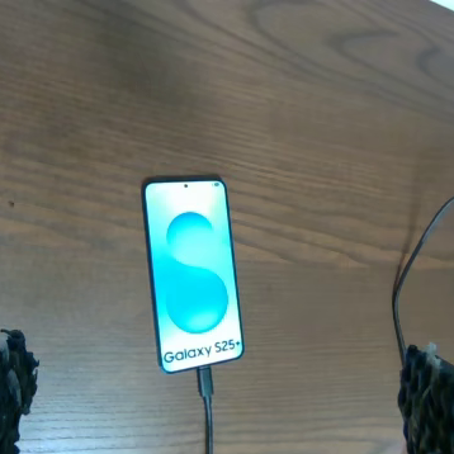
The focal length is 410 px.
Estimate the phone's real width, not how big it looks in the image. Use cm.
The phone is roughly 7.2 centimetres across.
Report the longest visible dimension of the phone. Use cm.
End to end, the phone spans about 15.9 centimetres.
